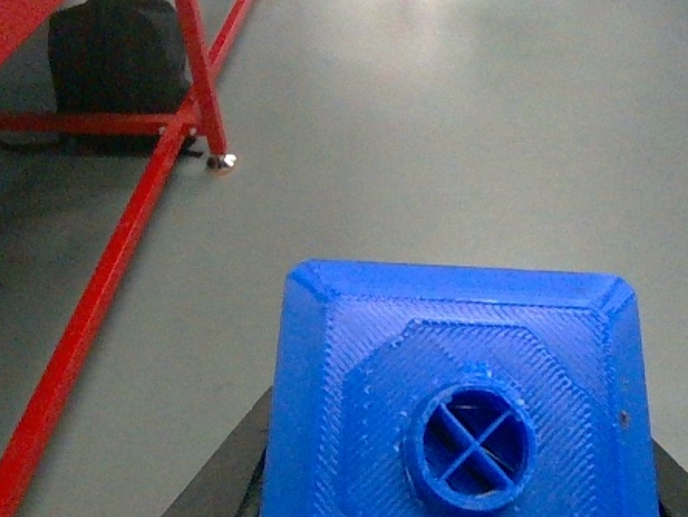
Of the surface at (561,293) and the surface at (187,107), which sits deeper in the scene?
the surface at (187,107)
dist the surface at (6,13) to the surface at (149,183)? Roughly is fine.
2 ft
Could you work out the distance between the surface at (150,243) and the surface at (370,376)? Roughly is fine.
5 ft
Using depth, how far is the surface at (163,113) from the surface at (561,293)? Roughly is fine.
6 ft
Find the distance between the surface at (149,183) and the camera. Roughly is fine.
5 ft
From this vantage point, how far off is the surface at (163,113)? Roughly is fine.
6 ft
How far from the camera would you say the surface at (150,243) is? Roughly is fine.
5 ft
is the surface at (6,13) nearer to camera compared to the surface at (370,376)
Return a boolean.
false
